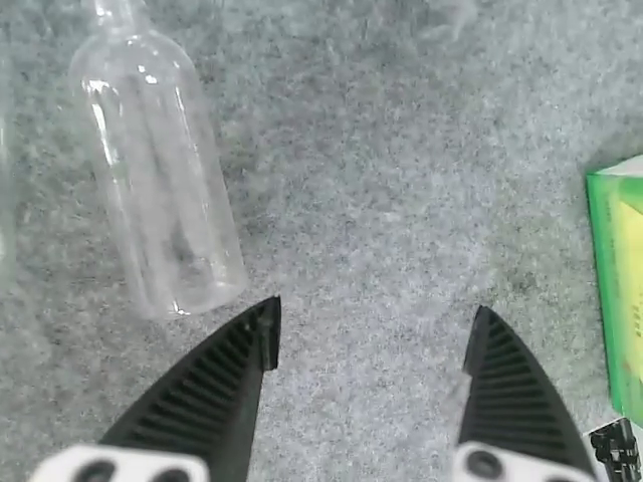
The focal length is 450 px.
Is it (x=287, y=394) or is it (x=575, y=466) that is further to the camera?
(x=287, y=394)

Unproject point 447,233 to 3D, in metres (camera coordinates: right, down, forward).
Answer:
(0.056, -0.004, 0.216)

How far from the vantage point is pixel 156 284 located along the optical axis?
0.189m

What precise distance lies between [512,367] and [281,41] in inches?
5.81

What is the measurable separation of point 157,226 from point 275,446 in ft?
0.399

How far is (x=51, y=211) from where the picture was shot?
176 mm

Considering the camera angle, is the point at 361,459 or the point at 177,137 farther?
the point at 361,459

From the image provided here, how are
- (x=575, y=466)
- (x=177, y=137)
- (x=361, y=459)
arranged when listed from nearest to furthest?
(x=575, y=466) → (x=177, y=137) → (x=361, y=459)

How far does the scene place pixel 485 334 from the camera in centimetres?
11.4

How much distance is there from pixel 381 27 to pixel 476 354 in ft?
0.467

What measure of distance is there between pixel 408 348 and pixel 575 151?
0.416 feet

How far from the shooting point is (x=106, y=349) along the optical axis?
0.626 ft

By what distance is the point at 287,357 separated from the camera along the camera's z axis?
0.213 meters

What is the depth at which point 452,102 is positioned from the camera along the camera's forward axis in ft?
0.665

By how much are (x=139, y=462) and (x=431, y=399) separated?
189mm

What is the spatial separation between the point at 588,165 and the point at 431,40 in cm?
10.3

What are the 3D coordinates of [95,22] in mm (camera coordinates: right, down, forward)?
(-87, -81, 167)

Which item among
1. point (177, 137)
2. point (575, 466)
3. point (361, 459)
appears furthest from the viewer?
point (361, 459)

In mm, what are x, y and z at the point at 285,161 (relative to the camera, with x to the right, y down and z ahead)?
(-19, -34, 191)

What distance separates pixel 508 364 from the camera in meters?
0.103

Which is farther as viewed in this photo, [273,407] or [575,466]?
[273,407]

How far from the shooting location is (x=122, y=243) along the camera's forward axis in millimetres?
183

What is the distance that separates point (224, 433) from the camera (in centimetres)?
8.7
